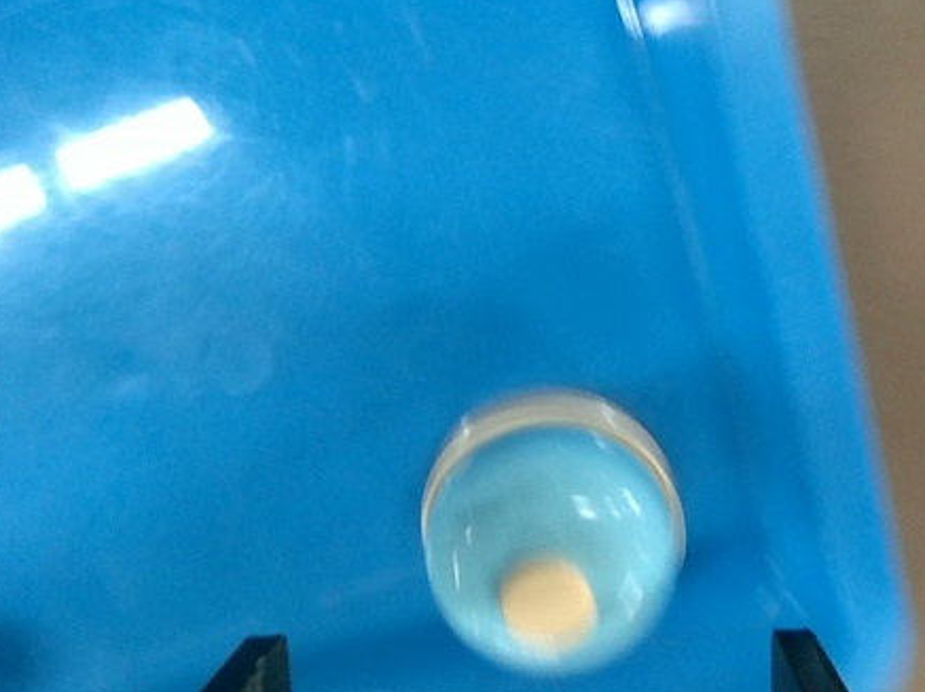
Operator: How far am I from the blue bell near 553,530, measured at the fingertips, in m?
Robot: 0.026 meters
